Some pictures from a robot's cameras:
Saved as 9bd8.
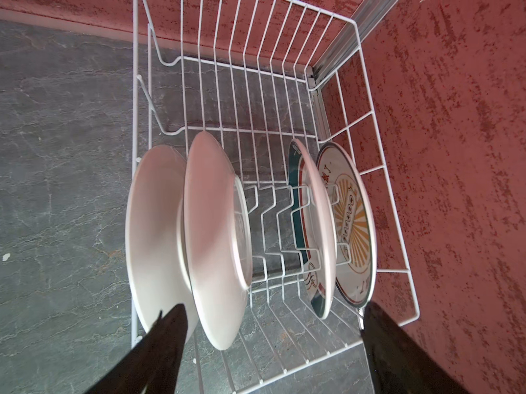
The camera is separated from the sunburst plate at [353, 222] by 27.9 cm.
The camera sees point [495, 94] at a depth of 25.2 cm.
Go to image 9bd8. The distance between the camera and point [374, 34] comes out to 39.1 cm.
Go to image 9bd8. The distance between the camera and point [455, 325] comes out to 31.5 cm.
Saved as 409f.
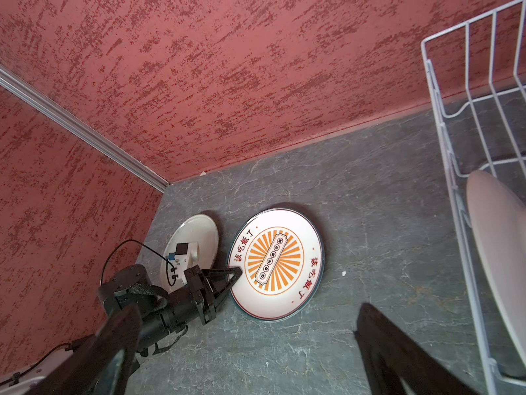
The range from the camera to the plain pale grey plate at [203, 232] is 58.9 cm.
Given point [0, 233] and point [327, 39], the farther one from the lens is point [0, 233].
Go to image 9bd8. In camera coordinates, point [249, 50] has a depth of 39.2 cm.
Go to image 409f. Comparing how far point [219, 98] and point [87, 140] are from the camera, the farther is point [87, 140].
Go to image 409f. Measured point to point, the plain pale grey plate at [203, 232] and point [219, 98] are 32.0 cm apart.
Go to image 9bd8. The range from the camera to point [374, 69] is 39.9 cm.
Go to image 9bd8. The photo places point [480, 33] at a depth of 26.0 cm.
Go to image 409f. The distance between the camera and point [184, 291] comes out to 38.2 cm.
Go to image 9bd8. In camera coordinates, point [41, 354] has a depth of 24.4 cm.
